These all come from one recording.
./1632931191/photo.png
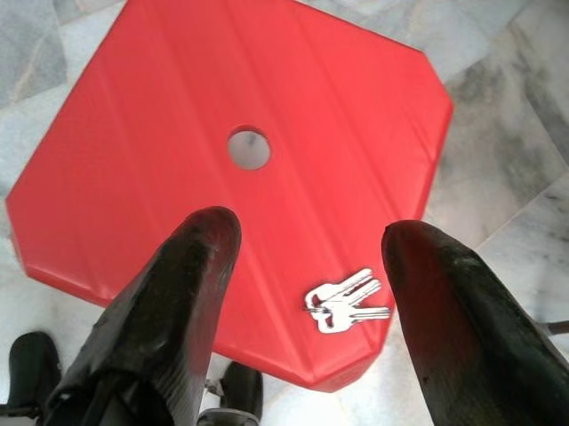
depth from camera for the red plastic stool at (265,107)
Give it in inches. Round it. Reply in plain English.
In camera coordinates, the red plastic stool at (265,107) has a depth of 10 in.
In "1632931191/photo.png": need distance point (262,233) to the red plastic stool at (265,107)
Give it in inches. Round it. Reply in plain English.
distance from point (262,233) to the red plastic stool at (265,107) is roughly 4 in
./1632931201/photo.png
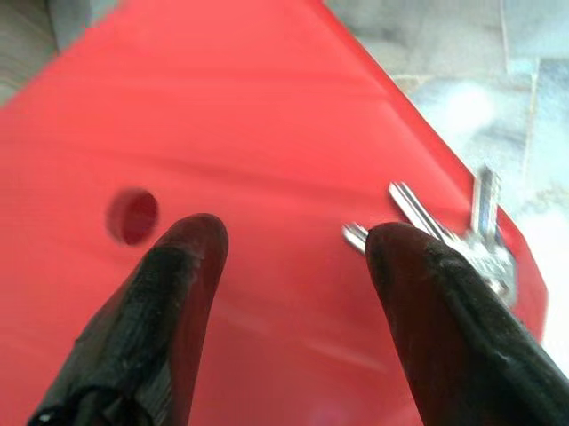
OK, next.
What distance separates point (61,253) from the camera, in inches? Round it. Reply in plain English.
Point (61,253) lies at roughly 7 in from the camera.
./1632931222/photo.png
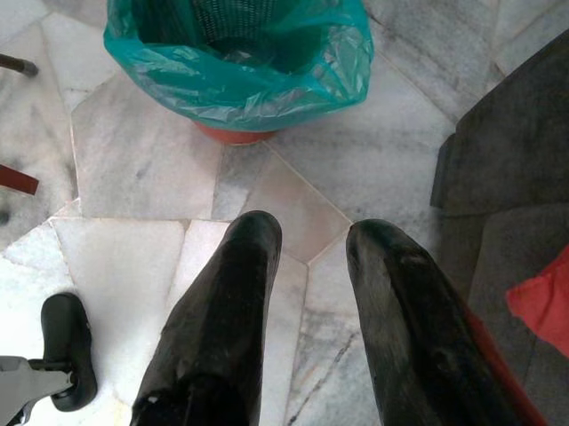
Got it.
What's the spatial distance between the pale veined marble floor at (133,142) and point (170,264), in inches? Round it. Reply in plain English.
The estimated distance from point (170,264) to the pale veined marble floor at (133,142) is 9 in.
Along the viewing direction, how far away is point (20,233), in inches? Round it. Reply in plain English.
In camera coordinates, point (20,233) has a depth of 25 in.
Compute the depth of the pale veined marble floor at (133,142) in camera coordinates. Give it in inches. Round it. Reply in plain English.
The pale veined marble floor at (133,142) has a depth from the camera of 26 in.
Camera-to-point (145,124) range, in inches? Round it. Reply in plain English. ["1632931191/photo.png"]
The estimated depth of point (145,124) from the camera is 10 in.
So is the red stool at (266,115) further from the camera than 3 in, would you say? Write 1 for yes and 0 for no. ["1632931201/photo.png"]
1
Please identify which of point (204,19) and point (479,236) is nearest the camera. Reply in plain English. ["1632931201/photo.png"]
Depth-wise, of point (204,19) and point (479,236), the nearer is point (479,236).
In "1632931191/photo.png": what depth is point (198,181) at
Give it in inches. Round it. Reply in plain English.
The z-distance from the camera to point (198,181) is 10 in.
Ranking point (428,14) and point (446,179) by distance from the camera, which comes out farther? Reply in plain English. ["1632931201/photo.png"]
From the camera's viewpoint, the farther of point (428,14) and point (446,179) is point (428,14).
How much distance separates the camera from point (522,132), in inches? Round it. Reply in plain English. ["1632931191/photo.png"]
The camera sees point (522,132) at a depth of 30 in.
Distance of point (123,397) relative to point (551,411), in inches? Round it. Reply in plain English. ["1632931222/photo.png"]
Point (551,411) and point (123,397) are 24 in apart.
